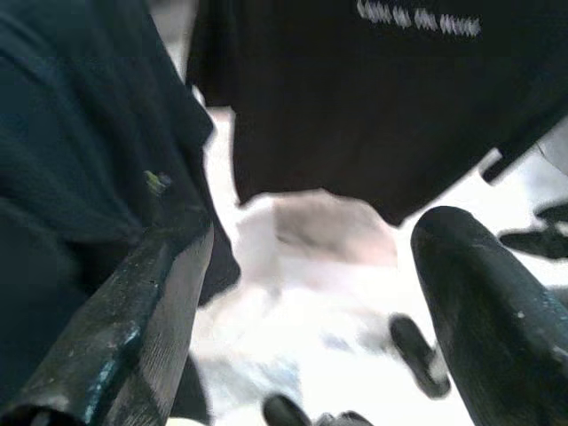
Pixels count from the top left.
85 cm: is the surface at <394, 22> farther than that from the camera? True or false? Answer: false
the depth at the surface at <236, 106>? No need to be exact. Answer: 49 cm
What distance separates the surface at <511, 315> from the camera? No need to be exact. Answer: 6 cm
